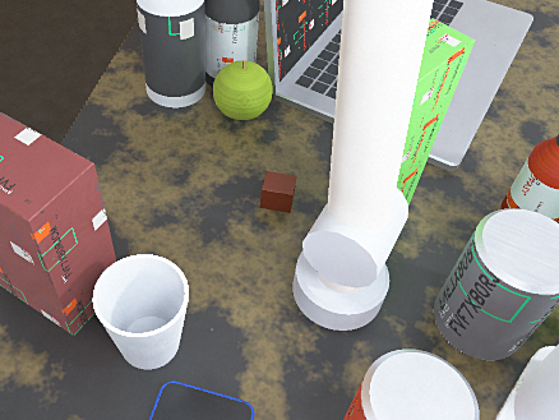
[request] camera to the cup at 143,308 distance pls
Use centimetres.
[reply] 48.0 centimetres
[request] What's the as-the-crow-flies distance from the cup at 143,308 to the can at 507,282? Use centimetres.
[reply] 27.3 centimetres
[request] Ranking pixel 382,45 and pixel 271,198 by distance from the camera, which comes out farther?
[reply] pixel 271,198
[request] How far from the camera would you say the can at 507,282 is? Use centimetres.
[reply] 41.8 centimetres
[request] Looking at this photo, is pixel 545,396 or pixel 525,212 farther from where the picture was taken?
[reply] pixel 525,212
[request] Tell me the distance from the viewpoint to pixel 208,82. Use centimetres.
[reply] 68.4 centimetres
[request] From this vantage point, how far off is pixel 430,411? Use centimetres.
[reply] 33.9 centimetres
